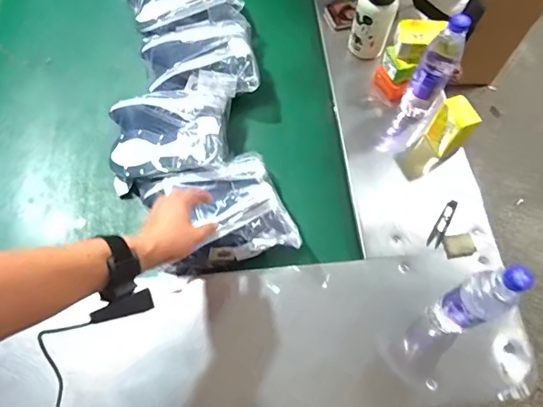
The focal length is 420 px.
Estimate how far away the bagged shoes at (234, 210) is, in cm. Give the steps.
Endpoints: (161, 268), (298, 227)
Actual span ≈ 24.8 cm
Span in the image = √((298 - 161)² + (268 - 227)²) = 143 px
Distance from the camera = focal length × actual span / span in the image = 420 × 24.8 / 143 = 72.8 cm
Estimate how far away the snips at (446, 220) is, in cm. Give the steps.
Endpoints: (456, 201), (434, 247)
Actual span ≈ 9.4 cm
Span in the image = √((456 - 434)² + (247 - 201)²) = 51 px
Distance from the camera = focal length × actual span / span in the image = 420 × 9.4 / 51 = 77.4 cm
